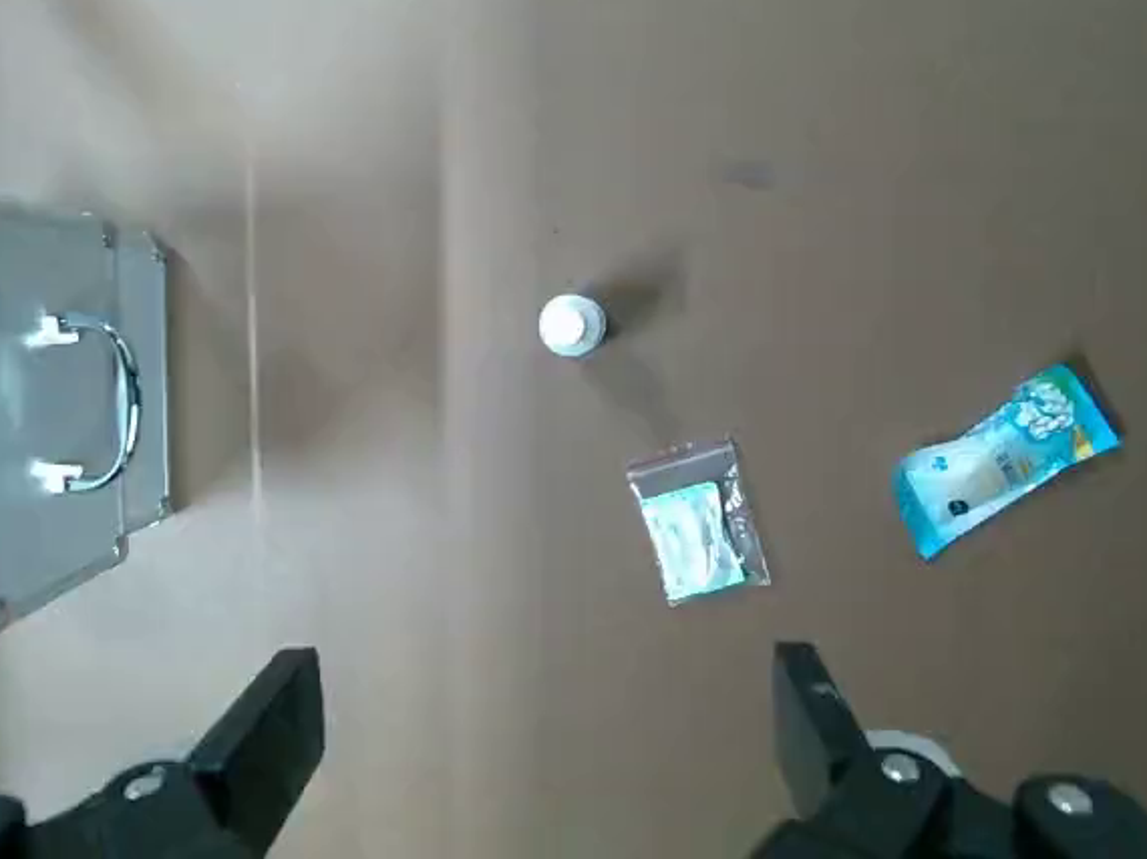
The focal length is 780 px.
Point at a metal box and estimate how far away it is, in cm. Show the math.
Pixel: (59, 345)
Edge pixels: (59, 218), (59, 594)
Apparent size = 594 − 218 = 376 px
Physical size ≈ 26.5 cm
Depth = focal length × physical size / apparent size = 780 × 26.5 / 376 = 55.0 cm
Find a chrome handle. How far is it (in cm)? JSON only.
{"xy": [63, 477], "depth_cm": 54.0}
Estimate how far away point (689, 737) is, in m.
0.665
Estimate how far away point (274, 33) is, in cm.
64.8
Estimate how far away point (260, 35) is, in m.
0.649
